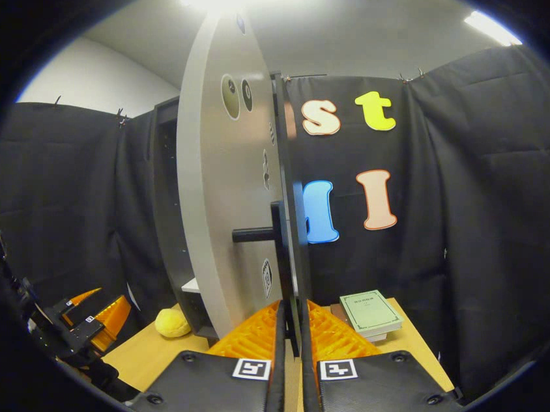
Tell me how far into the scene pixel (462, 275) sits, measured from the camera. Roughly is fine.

about 0.58 metres

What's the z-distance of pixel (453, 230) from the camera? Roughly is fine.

about 0.67 metres

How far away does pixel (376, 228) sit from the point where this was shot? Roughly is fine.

about 0.90 metres

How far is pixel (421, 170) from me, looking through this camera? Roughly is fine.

about 0.84 metres

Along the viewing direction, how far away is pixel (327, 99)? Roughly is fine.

about 0.97 metres

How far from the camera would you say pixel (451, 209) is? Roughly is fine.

about 0.69 metres

